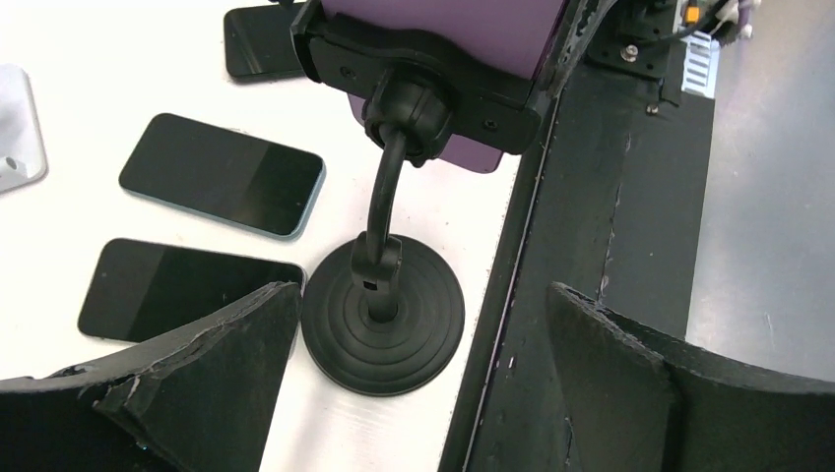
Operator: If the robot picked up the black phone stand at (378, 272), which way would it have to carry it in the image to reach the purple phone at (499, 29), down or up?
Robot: up
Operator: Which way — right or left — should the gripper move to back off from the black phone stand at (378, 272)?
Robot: right
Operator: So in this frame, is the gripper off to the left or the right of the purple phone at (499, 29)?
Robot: left
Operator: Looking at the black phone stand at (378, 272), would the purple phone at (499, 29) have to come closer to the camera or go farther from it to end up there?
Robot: farther
